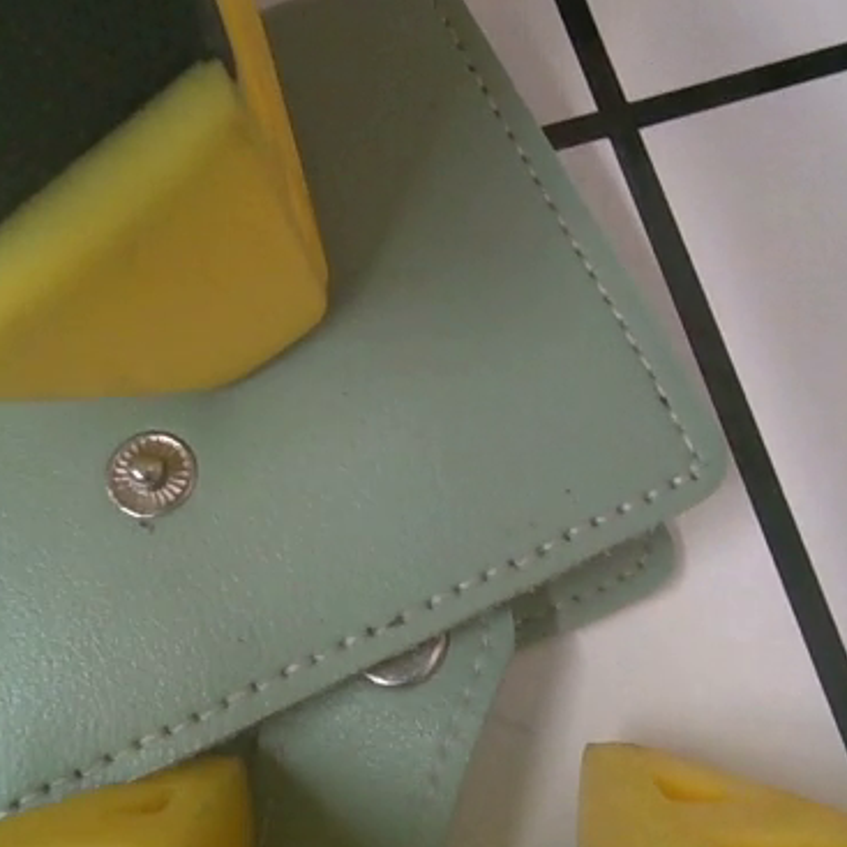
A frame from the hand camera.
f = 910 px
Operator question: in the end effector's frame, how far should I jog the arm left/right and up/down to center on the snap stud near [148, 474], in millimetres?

You'd move 27 mm to the left and 30 mm up.

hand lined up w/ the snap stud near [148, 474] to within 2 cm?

Nope

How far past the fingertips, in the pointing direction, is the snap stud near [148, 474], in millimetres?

Still 13 mm.

